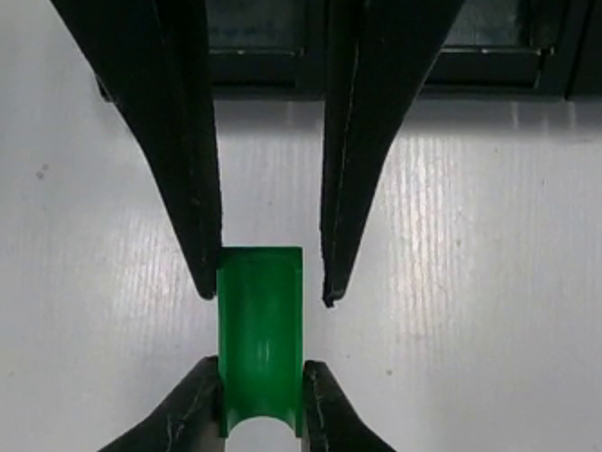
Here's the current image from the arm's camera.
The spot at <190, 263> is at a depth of 13cm.
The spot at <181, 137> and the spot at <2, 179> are 34cm apart.
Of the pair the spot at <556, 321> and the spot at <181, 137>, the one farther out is the spot at <556, 321>.
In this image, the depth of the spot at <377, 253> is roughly 38cm.
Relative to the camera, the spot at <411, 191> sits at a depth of 39cm.
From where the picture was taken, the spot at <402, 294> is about 37cm away.
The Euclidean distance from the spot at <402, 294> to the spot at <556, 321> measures 8cm.
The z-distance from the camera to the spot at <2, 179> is 40cm.
